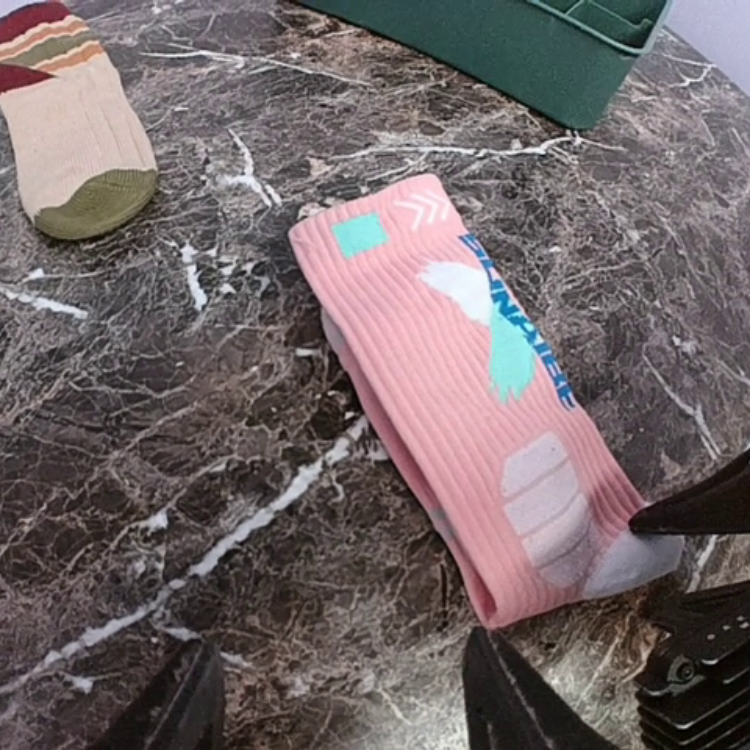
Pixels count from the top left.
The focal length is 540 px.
To get to the sock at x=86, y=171 in this view, which way must the green tray at x=558, y=55 slide, left or right?
Left
Toward the sock, does the green tray at x=558, y=55 need to move up or down in the image?
Down
